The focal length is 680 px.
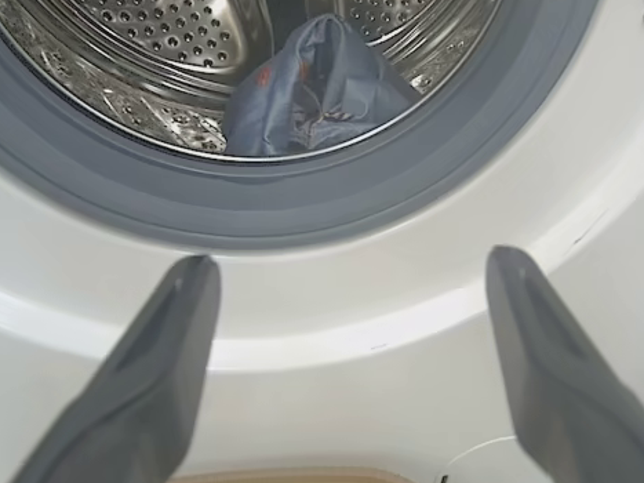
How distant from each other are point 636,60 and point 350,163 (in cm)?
16.3

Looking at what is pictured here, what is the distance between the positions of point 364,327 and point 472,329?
6.5cm

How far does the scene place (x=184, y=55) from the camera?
2.148ft

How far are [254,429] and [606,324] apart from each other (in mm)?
233

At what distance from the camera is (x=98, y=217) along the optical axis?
1.191 ft

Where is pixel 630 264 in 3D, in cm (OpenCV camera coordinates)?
(18.2, 1.4, 39.5)

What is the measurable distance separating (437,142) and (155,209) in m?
0.15

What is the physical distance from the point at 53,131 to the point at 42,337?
0.379 ft

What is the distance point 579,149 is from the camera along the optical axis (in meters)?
0.36

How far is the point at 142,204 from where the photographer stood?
0.36 metres

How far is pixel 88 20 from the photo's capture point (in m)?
0.63

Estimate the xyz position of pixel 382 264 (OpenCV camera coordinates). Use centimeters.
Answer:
(3.5, 1.3, 40.2)

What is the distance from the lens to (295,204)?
1.222 feet

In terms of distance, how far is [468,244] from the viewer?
0.40 m

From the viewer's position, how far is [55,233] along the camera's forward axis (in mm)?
366

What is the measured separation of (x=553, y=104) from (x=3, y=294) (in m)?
0.31

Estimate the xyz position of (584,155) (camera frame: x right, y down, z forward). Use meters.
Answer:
(0.144, -0.047, 0.365)

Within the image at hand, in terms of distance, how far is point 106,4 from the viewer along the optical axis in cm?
62.3
